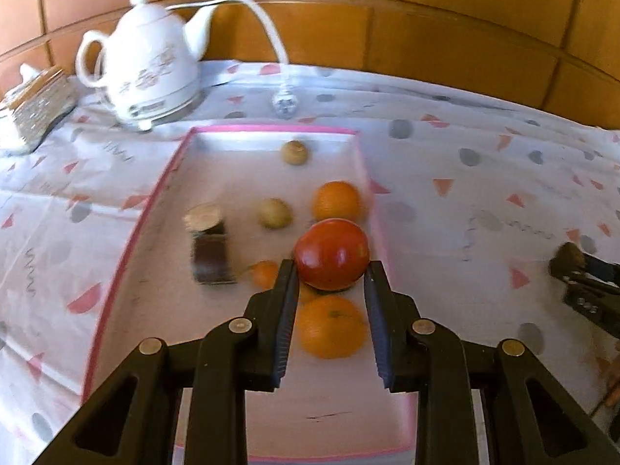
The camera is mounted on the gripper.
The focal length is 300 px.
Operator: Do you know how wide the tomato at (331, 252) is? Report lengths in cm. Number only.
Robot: 3
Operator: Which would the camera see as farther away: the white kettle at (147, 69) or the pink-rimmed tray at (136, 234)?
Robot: white kettle
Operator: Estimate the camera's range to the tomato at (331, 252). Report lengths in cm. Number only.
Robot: 11
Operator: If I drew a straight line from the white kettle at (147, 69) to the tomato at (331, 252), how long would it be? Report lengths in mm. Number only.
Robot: 366
